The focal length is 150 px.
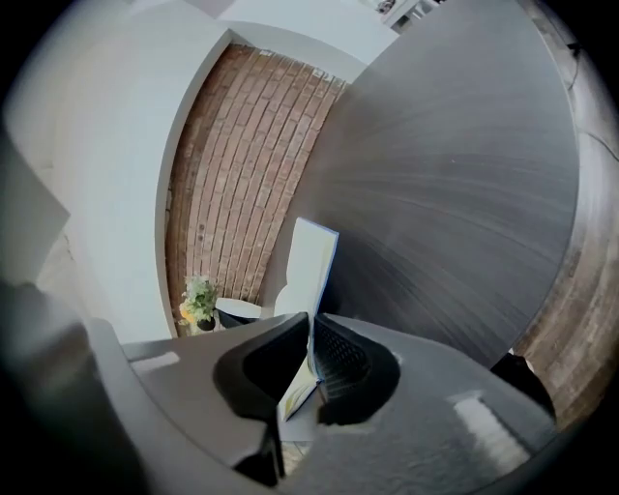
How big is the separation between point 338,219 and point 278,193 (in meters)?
0.600

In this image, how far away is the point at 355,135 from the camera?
0.222 meters

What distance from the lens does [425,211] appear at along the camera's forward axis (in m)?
0.082

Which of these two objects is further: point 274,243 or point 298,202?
point 274,243

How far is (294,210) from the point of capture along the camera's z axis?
556 millimetres

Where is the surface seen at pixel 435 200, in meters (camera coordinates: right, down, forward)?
(0.081, -0.027, 0.075)

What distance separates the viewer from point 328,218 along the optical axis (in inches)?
9.11

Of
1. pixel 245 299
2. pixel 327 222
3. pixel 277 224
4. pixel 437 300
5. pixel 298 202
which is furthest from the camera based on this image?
pixel 245 299

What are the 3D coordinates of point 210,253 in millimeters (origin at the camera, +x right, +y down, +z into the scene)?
(-590, 65, 775)

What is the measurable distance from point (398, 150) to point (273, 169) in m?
0.668

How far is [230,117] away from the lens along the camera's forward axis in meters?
0.524

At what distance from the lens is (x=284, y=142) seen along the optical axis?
0.623m

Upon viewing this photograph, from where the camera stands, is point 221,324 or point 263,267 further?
point 221,324

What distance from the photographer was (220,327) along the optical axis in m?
1.037

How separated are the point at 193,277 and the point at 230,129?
27.86 inches

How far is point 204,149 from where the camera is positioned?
0.558 metres

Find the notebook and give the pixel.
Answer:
(312,258)

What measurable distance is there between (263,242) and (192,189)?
1.570 ft
